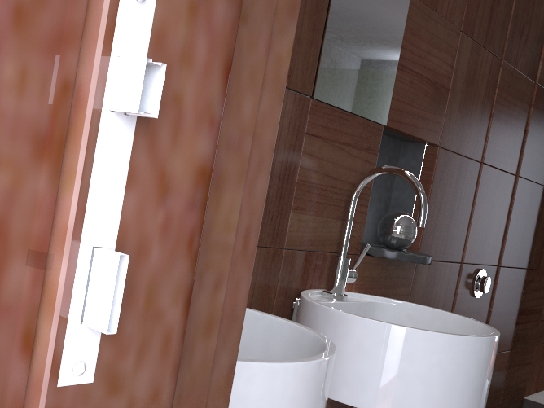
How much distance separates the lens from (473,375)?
1.35 m

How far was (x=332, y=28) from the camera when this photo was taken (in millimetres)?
1521

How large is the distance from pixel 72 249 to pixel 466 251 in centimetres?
215

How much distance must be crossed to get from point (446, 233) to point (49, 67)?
2.01 meters

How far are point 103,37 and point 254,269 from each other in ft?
4.03

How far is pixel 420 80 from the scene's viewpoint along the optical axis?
6.14ft

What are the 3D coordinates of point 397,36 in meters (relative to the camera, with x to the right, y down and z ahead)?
(0.30, -0.40, 1.74)

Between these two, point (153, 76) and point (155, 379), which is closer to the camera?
point (153, 76)

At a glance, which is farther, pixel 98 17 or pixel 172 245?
pixel 172 245

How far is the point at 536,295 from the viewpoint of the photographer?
272 centimetres

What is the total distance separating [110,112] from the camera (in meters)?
0.23

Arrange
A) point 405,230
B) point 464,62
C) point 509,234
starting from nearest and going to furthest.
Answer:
point 405,230 < point 464,62 < point 509,234

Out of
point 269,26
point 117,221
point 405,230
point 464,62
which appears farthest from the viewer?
point 464,62

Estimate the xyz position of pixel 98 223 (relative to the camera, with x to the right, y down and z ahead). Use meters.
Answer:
(-0.06, 0.01, 0.24)

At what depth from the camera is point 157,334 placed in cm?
27

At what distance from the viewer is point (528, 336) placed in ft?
8.92

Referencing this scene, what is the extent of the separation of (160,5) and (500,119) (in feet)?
7.26

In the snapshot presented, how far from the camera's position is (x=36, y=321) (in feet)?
0.77

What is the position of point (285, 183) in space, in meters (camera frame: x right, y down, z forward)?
(0.03, -0.04, 1.48)

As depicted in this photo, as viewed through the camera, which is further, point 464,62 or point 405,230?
point 464,62

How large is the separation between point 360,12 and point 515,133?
1.06 meters

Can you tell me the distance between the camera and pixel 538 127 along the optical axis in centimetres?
258

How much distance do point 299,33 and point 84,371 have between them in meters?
1.27
